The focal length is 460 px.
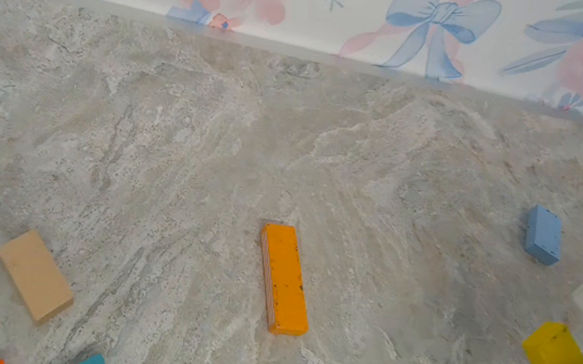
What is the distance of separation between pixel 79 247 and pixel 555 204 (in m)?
0.543

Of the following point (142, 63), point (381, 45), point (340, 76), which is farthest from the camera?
point (381, 45)

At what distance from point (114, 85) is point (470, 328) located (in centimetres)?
39.5

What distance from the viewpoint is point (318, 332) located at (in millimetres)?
391

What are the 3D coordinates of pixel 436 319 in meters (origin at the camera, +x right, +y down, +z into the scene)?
(0.123, 0.114, 0.450)

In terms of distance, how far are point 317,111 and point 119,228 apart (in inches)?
10.25

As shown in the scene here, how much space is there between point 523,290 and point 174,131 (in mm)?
379

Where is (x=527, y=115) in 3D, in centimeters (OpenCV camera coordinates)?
(31.2, -8.7, 69.1)

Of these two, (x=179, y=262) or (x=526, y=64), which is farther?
(x=526, y=64)

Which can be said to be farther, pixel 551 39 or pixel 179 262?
pixel 551 39

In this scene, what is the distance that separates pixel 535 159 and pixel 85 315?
569 mm

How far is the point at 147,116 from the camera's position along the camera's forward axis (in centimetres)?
42.7

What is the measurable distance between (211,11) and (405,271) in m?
0.347

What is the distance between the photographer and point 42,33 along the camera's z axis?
0.422 m

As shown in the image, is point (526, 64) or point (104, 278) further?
point (526, 64)

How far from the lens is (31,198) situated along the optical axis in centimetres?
34.0

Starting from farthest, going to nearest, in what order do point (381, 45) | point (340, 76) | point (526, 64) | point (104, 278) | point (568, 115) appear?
point (568, 115), point (526, 64), point (381, 45), point (340, 76), point (104, 278)

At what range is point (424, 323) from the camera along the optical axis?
442 millimetres

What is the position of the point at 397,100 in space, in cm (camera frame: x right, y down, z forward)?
(12.4, -9.6, 59.6)

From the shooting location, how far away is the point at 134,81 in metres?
0.440

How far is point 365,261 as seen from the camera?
448 millimetres

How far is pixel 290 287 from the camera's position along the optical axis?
0.384 meters

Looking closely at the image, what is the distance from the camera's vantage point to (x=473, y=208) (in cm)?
54.9
